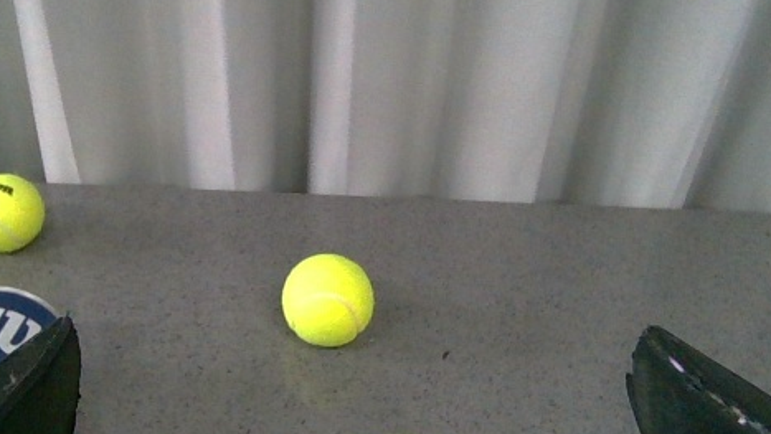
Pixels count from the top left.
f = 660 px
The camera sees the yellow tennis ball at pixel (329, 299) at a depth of 46.4 centimetres.
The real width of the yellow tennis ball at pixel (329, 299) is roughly 6.6 centimetres.
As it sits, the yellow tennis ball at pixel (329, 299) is 6.4 centimetres tall.
